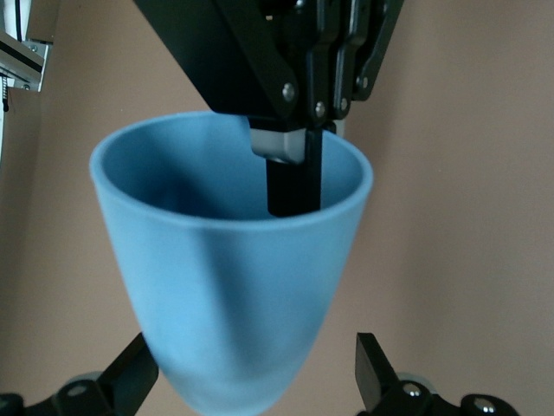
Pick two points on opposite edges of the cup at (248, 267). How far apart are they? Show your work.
Actual span ≈ 8.8 cm
Edge pixels: (103, 217), (332, 297)
Apparent span = sqrt((332 - 103)^2 + (297 - 217)^2) = 243 px
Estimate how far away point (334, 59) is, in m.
0.138
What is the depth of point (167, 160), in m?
0.158
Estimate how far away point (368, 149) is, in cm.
47.6
